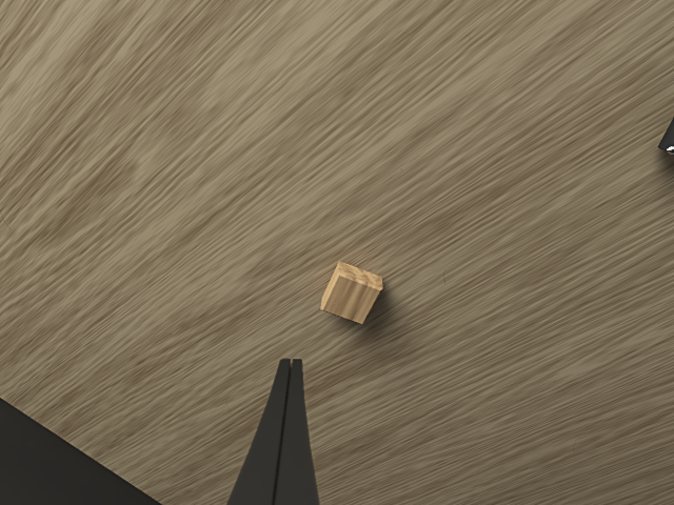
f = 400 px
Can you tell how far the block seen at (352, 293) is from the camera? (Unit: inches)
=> About 9.0 in.
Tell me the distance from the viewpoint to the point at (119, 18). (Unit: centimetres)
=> Looks like 18.5 cm.
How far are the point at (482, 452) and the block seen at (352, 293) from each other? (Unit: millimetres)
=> Looks like 184 mm.
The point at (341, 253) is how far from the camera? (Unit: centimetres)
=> Roughly 23.5 cm from the viewpoint.
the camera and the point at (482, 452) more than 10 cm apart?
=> Yes.
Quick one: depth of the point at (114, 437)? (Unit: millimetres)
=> Close to 319 mm.
